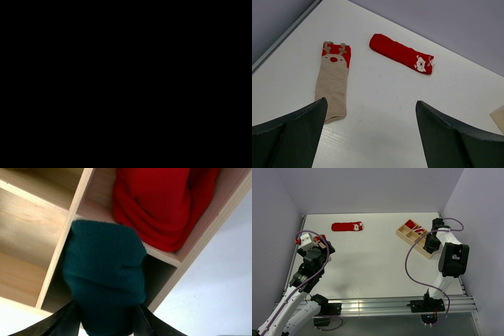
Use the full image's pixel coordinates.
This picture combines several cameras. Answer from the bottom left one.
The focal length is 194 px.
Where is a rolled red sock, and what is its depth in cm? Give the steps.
Position in the image: (160, 201)
Endpoints: (112, 207), (206, 207)
Size in pixels = 206 − 112 = 94 px
Actual size ≈ 5.7 cm
Depth = focal length × actual size / size in pixels = 194 × 5.7 / 94 = 11.8 cm
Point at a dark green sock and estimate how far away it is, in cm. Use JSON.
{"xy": [104, 271], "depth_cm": 11.6}
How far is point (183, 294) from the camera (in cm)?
20.6
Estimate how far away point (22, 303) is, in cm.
13.8
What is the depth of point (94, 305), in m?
0.13
